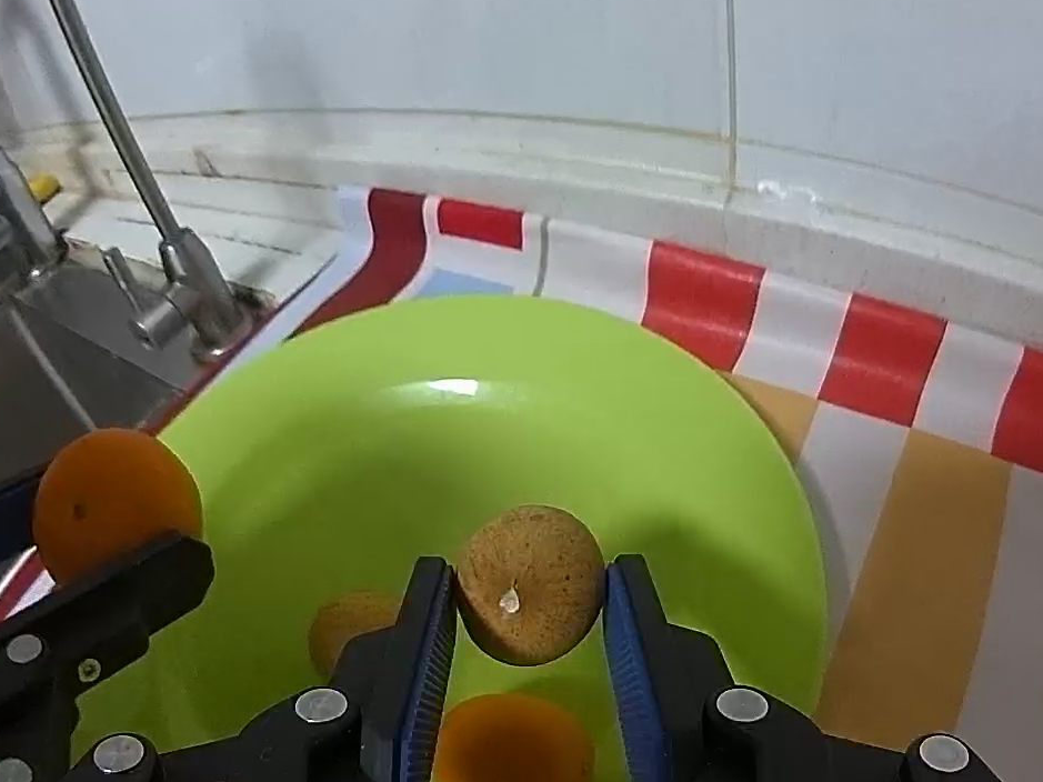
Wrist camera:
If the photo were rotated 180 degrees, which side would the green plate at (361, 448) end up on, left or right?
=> right
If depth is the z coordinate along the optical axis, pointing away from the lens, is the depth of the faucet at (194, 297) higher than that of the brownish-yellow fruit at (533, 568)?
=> yes
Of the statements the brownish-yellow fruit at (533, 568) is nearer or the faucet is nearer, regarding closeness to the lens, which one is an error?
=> the faucet is nearer
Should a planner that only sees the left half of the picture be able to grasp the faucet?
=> yes
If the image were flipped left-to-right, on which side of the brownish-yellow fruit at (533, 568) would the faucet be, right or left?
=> right
